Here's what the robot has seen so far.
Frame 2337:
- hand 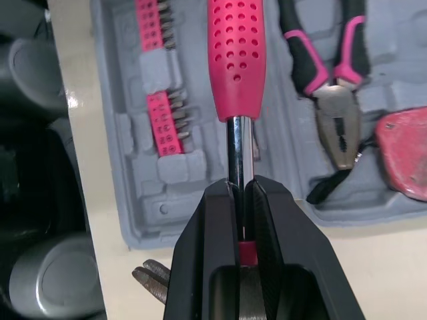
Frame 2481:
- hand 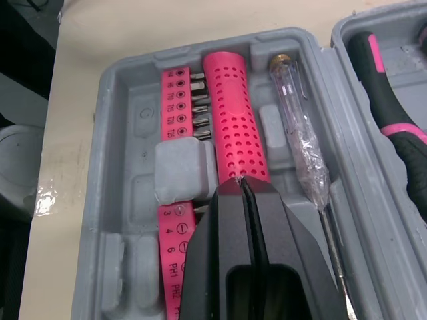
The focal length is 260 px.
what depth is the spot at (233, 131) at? Judging by eye, the spot at (233, 131) is 12 centimetres from the camera.
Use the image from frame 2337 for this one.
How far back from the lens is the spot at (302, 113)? The spot at (302, 113) appears at a camera distance of 18 centimetres.
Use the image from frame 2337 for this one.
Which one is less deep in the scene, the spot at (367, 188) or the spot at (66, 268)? Between the spot at (66, 268) and the spot at (367, 188), the nearer to the camera turns out to be the spot at (367, 188).
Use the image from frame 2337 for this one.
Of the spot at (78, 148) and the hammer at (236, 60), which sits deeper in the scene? Between the spot at (78, 148) and the hammer at (236, 60), the more distant from the lens is the spot at (78, 148).
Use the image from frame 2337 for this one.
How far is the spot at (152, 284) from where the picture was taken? The distance from the camera to the spot at (152, 284) is 9 centimetres.
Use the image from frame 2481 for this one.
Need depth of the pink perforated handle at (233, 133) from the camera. The pink perforated handle at (233, 133) appears at a camera distance of 12 centimetres.
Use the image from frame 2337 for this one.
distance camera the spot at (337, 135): The spot at (337, 135) has a depth from the camera of 17 centimetres.
